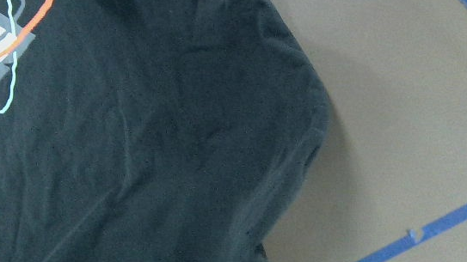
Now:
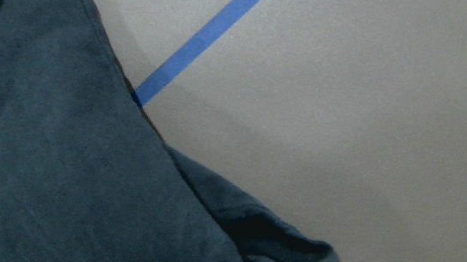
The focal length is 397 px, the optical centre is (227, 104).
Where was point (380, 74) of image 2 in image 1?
out of view
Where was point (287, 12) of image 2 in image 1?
out of view
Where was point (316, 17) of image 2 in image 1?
out of view
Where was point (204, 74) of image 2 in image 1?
out of view
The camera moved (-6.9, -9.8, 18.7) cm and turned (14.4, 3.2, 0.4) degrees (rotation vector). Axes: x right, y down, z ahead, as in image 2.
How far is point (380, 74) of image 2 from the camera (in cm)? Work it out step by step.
Match in image 1: out of view, so can't triangulate
Estimated depth ≈ 17.2 cm
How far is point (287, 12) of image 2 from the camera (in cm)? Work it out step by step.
Match in image 1: out of view, so can't triangulate
Estimated depth ≈ 18.7 cm
